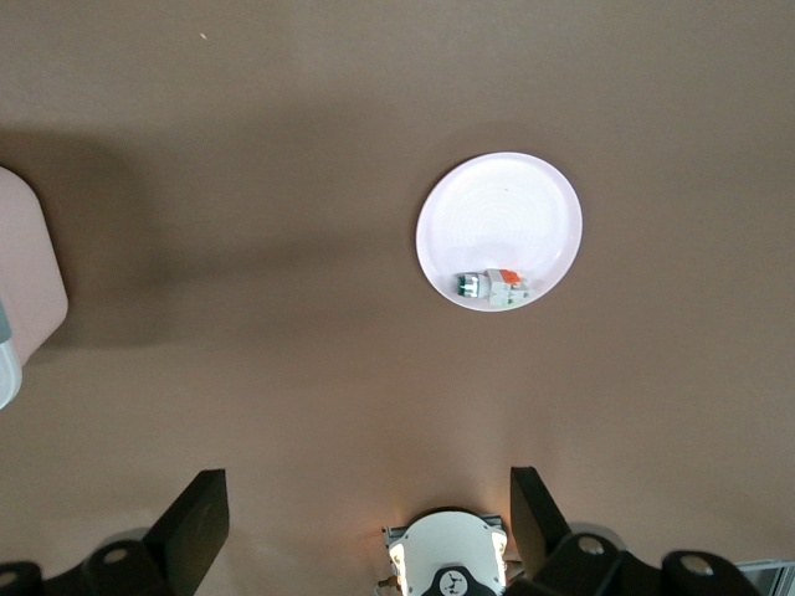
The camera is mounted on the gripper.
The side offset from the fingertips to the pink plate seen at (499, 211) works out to 4.9 inches to the right.
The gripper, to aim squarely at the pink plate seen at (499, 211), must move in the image up.
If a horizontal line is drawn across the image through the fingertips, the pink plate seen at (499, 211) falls above it.
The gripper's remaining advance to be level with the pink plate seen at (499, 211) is 15.2 inches.
